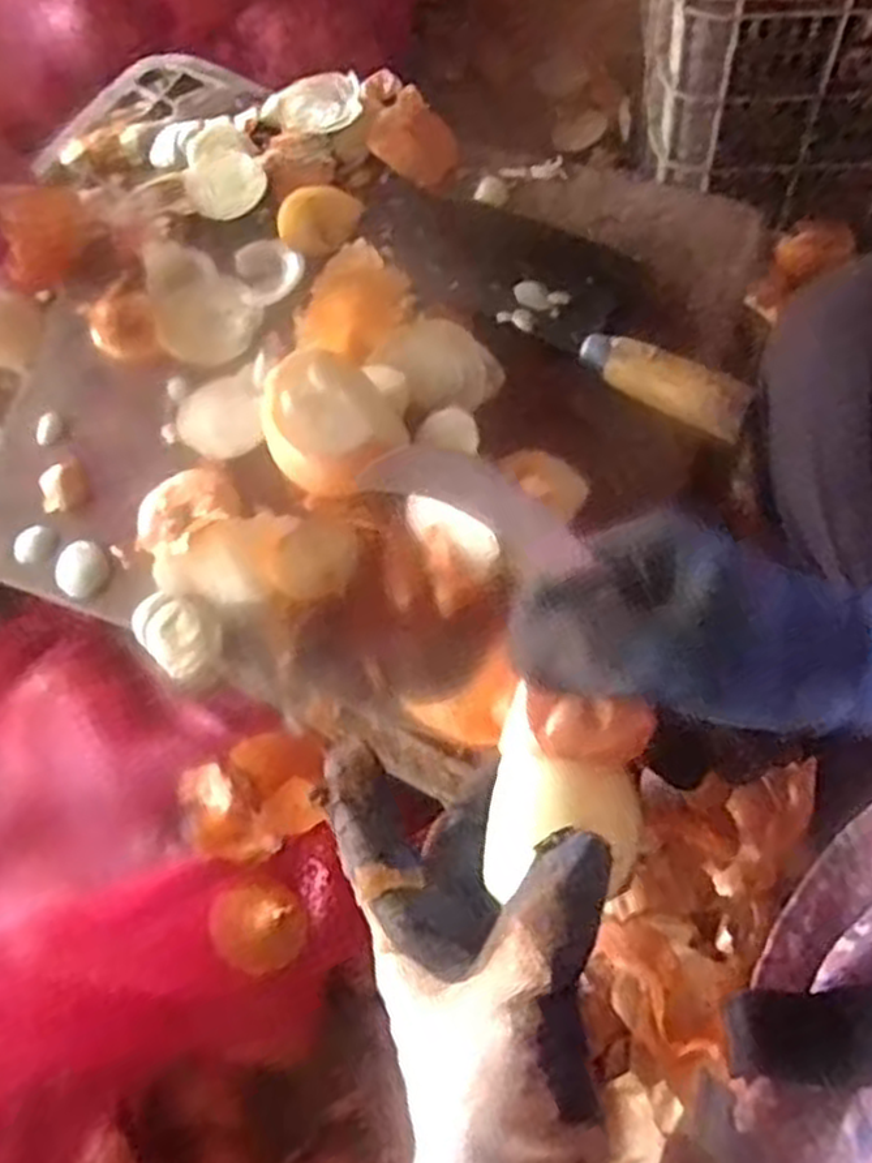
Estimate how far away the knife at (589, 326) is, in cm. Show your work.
Edges: (369, 199), (751, 347)
Real size parallel to the image plane ≈ 22.0 cm
Size in the image = √((751 - 369)² + (347 - 199)²) = 410 px
Focal length ≈ 960 px
Distance = focal length · real size / size in the image = 960 · 22.0 / 410 = 51.5 cm
